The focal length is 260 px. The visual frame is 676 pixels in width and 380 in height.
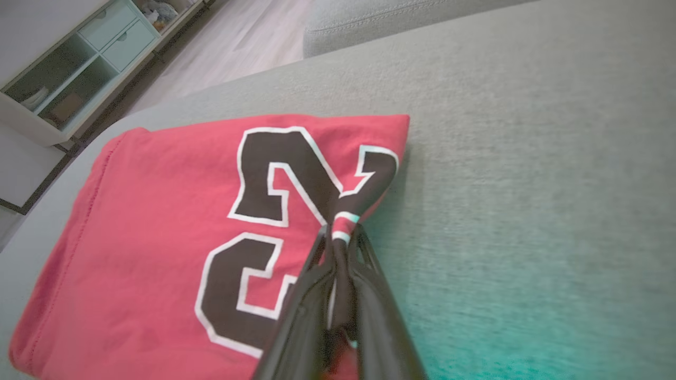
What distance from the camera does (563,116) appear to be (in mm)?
115

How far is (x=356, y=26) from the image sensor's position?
369mm

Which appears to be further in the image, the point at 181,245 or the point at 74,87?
the point at 74,87

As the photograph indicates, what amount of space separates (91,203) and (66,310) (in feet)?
0.25

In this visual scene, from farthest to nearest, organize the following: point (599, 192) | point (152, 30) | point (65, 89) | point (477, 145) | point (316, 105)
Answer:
1. point (152, 30)
2. point (65, 89)
3. point (316, 105)
4. point (477, 145)
5. point (599, 192)

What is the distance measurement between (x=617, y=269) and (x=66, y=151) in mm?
2373

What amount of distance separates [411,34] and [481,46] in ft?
0.24

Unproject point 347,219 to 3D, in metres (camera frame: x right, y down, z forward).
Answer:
(0.003, 0.003, 0.094)

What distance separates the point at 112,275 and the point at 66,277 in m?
0.06

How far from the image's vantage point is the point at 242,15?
1.86 m

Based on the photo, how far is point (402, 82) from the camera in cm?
17.4

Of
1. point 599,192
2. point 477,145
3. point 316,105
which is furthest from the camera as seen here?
point 316,105

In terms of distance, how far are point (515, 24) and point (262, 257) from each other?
221 millimetres

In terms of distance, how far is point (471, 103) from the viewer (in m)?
0.14

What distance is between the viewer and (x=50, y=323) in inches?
5.26

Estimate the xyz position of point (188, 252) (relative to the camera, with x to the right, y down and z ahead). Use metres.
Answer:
(-0.064, 0.018, 0.110)

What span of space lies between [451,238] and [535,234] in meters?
0.03

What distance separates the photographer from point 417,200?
11.9 centimetres

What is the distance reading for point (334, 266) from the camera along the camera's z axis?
0.08 meters

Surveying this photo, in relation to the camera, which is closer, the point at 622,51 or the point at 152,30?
the point at 622,51

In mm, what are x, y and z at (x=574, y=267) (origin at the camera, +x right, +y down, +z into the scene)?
(80, 19, 85)

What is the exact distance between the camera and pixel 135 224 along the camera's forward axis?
0.434 feet

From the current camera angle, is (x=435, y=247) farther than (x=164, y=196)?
No
